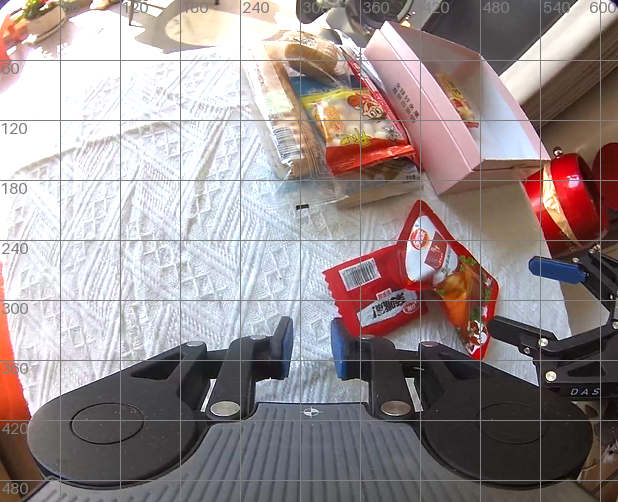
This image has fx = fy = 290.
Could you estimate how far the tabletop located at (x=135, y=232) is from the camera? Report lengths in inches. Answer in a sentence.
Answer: Looking through the camera, the tabletop located at (x=135, y=232) is about 6.7 inches away.
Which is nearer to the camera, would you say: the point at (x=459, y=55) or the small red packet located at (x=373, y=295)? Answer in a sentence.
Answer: Comparing the point at (x=459, y=55) with the small red packet located at (x=373, y=295), the nearer to the camera is the small red packet located at (x=373, y=295).
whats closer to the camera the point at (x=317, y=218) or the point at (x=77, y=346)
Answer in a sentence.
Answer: The nearer to the camera, of the point at (x=317, y=218) and the point at (x=77, y=346), is the point at (x=77, y=346).
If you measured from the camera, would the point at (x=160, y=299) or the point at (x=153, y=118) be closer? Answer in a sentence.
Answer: Measured from the camera, the closer of the point at (x=160, y=299) and the point at (x=153, y=118) is the point at (x=160, y=299).
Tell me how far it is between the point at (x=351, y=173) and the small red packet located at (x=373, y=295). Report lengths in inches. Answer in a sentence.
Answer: Between the point at (x=351, y=173) and the small red packet located at (x=373, y=295), the distance is 3.6 inches.
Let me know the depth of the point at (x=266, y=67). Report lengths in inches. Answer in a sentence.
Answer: The point at (x=266, y=67) appears at a camera distance of 8.0 inches.
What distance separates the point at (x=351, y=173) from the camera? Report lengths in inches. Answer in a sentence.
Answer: The photo places the point at (x=351, y=173) at a depth of 8.3 inches.
